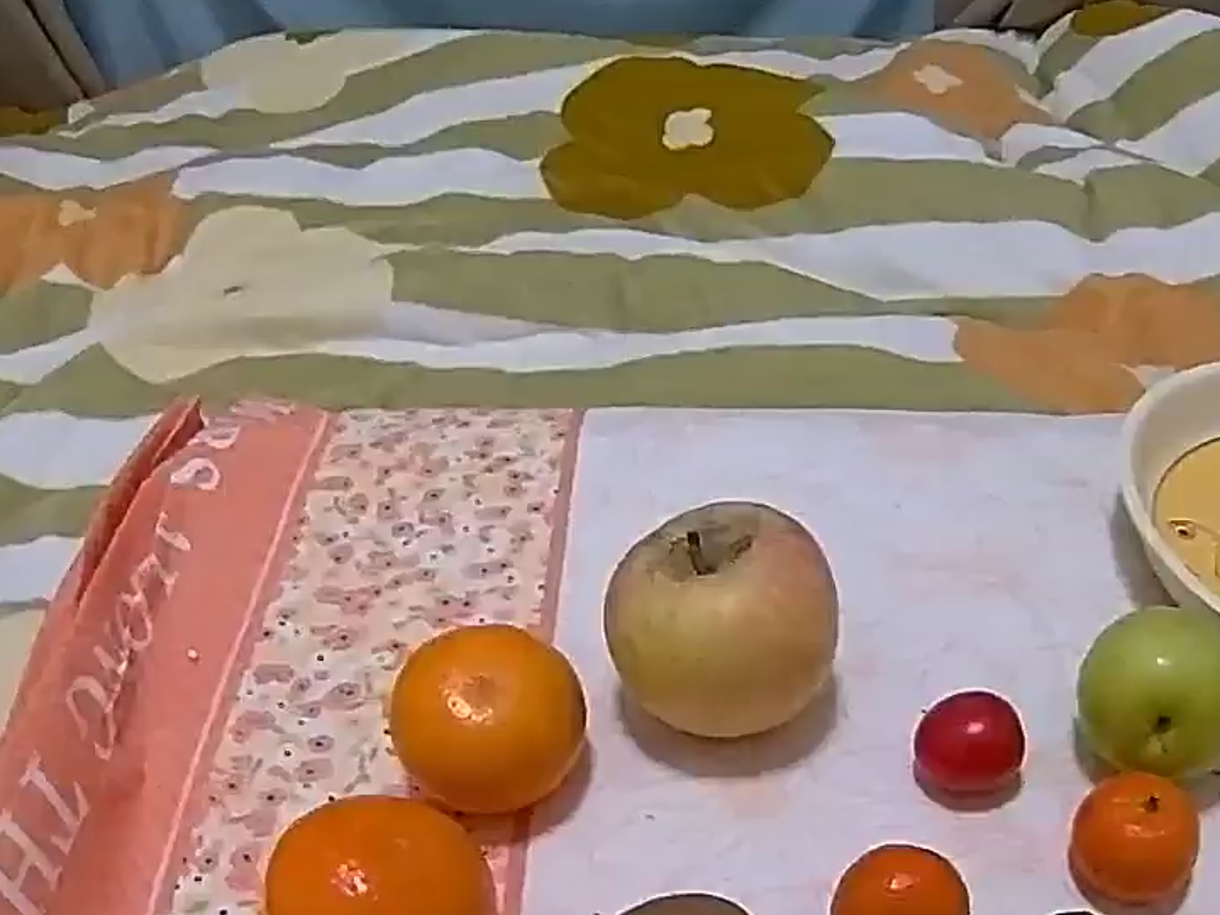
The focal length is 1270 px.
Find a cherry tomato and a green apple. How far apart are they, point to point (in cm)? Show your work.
Cherry tomato: pixel (966, 748), depth ≈ 36.8 cm
Green apple: pixel (1164, 678), depth ≈ 35.2 cm
Difference in the image plane ≈ 6.2 cm
Depth difference = 36.8 − 35.2 = 1.6 cm
Total distance = √(difference in the image plane² + depth difference²) = √(6.2² + 1.6²) = 6.4 cm
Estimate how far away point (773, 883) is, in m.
0.363
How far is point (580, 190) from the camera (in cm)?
105.0
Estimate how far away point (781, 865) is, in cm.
36.7
